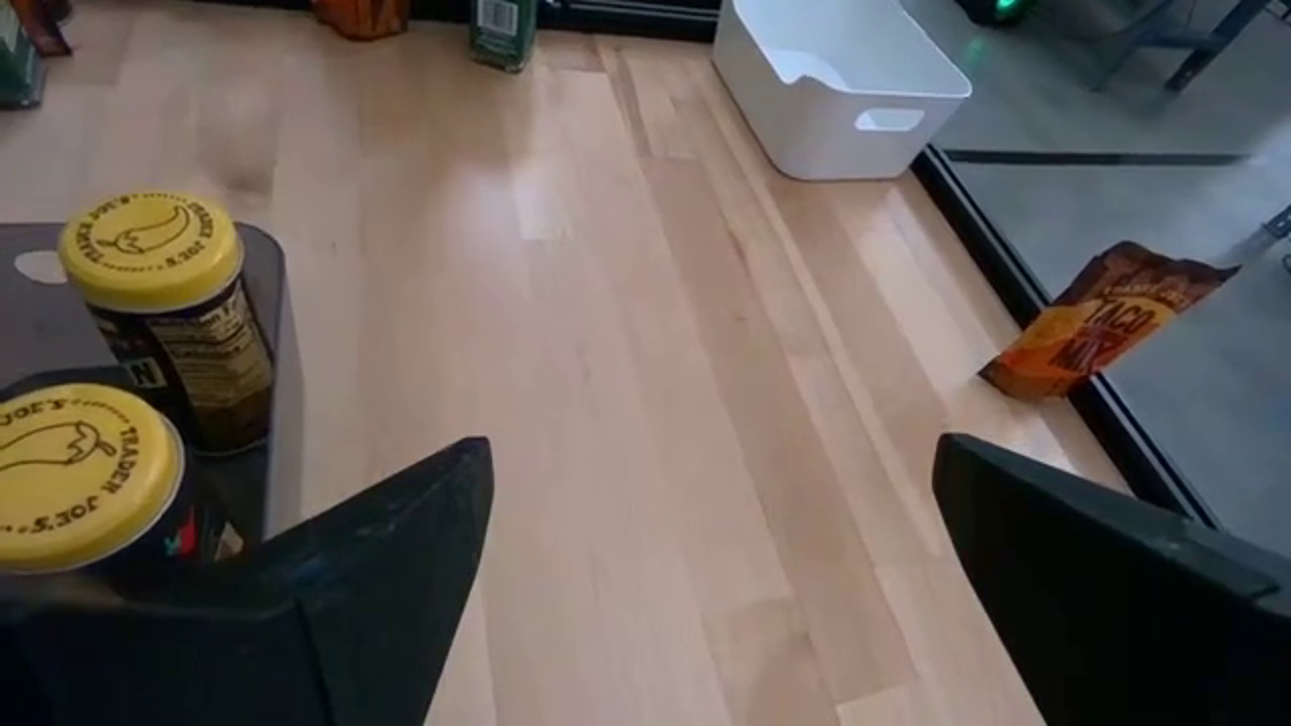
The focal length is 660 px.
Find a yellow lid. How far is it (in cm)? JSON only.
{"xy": [91, 452], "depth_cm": 16.8}
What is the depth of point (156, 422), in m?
0.179
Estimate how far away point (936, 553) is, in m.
0.340
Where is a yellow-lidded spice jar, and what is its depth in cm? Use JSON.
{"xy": [150, 249], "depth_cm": 20.7}
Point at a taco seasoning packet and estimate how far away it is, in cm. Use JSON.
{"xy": [1136, 285], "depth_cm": 34.8}
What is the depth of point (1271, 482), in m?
1.661
